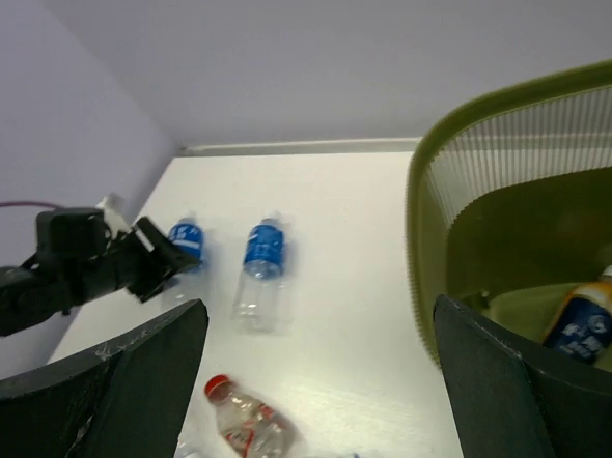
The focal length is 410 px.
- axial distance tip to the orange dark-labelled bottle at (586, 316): 13cm
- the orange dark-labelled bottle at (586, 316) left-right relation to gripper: right
